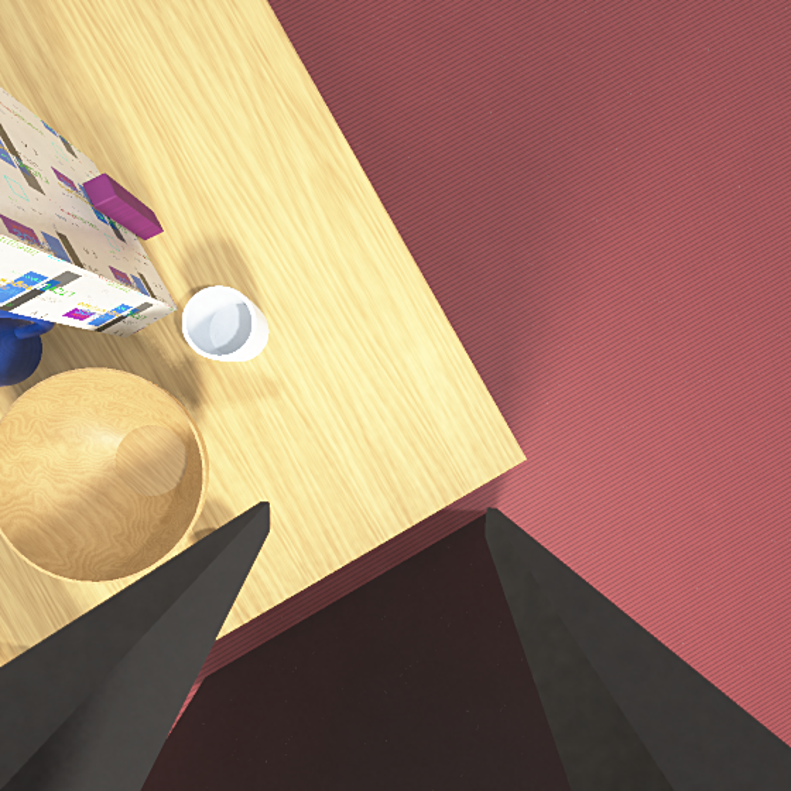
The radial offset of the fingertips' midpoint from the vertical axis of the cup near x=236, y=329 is 150mm.
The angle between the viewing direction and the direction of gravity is 2 degrees.
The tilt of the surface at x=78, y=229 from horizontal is 90 degrees.
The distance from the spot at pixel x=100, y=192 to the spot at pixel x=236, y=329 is 121mm.
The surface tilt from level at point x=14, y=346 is 84 degrees.
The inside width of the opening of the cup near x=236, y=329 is 48mm.
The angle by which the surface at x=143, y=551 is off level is 61 degrees.
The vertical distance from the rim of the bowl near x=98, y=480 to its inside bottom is 62mm.
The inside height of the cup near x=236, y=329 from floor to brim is 36mm.
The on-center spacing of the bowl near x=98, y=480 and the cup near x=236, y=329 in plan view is 125mm.
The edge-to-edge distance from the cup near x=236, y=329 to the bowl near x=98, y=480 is 35mm.
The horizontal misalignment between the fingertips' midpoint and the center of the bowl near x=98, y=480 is 186mm.
